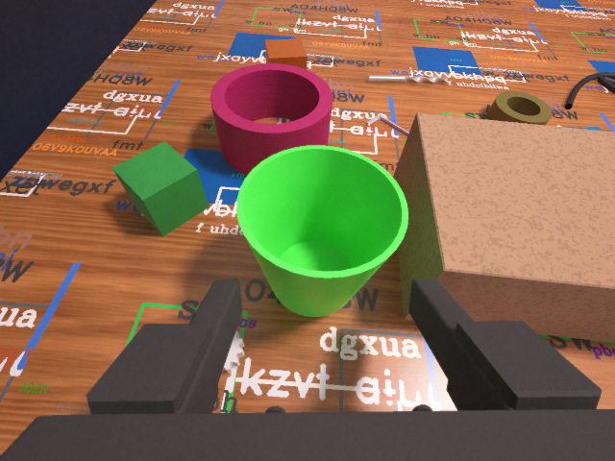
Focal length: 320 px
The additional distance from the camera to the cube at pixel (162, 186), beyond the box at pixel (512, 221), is 1.5 inches.
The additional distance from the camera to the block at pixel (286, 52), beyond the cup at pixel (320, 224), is 4.0 inches.
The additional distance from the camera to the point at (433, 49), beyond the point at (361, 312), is 8.4 inches.
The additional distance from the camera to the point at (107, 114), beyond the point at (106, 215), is 2.7 inches.
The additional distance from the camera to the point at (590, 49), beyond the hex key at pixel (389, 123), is 4.8 inches.
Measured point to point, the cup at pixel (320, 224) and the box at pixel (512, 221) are 4.4 inches apart.
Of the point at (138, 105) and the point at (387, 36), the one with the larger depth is the point at (387, 36).
